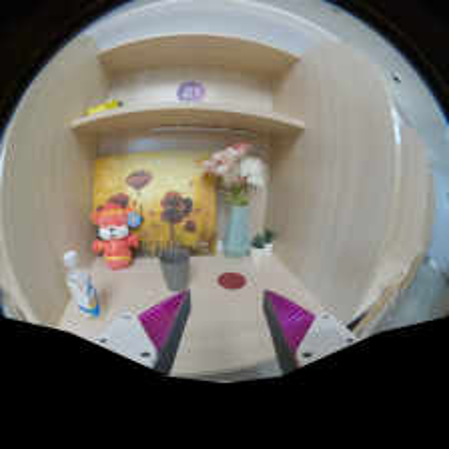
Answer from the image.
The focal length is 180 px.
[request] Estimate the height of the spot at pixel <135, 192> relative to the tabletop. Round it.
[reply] 10 inches
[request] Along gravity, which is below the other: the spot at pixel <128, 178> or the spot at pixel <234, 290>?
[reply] The spot at pixel <234, 290>
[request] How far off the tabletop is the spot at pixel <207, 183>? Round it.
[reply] 11 inches
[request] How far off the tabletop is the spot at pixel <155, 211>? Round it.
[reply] 7 inches
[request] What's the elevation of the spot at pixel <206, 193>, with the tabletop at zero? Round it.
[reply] 9 inches
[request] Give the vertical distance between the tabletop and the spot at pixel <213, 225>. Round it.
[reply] 5 inches
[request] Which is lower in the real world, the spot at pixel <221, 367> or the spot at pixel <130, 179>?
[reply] The spot at pixel <221, 367>
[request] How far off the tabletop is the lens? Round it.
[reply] 14 inches
